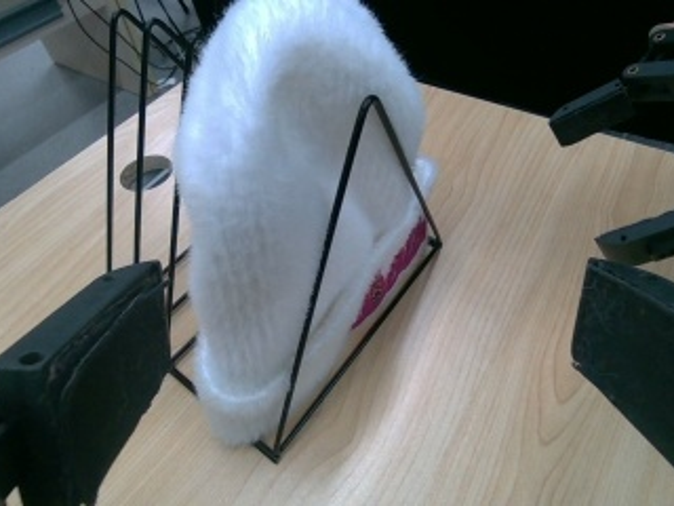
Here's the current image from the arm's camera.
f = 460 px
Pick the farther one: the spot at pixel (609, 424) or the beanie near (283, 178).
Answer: The spot at pixel (609, 424).
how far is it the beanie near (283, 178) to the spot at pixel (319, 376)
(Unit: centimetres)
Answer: ~15.2 cm.
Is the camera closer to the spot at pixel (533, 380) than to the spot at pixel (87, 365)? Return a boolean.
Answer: False
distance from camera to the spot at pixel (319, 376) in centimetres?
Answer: ~26.6 cm.
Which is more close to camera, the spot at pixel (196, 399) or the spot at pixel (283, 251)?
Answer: The spot at pixel (283, 251).
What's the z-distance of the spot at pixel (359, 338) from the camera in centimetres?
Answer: ~30.3 cm.
